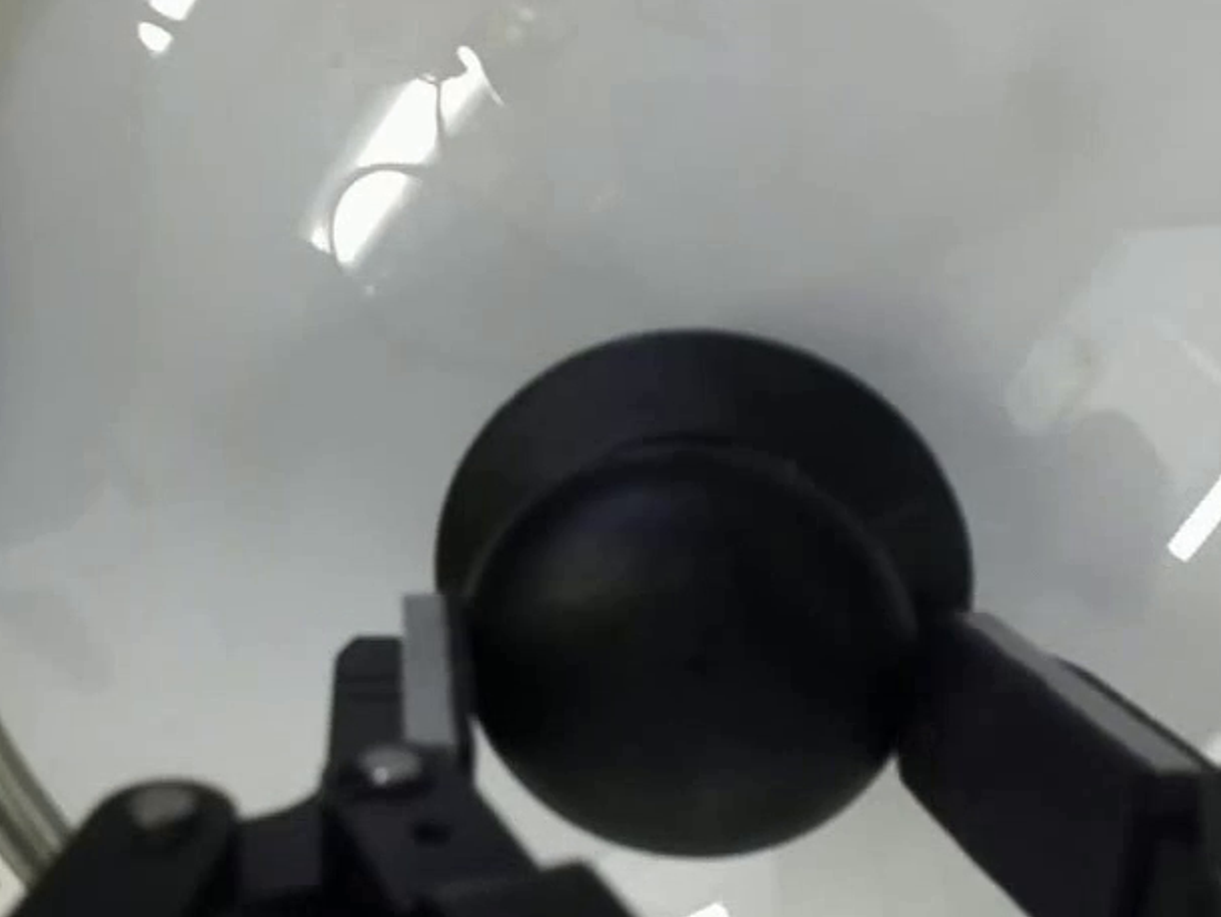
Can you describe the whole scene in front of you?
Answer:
My two dark jaws are on either side of a round black knob with a wider, flared base. Behind it is a smooth, shiny surface that looks like a glass lid, pale grey with bright white glare. Part of a curved rim shows at the lower left.
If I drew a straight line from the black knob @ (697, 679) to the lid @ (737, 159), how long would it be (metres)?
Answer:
0.070
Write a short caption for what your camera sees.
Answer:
Black gripper jaws on either side of a round black knob above a shiny, glass-like surface.
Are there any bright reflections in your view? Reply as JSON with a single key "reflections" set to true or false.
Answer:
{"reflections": true}
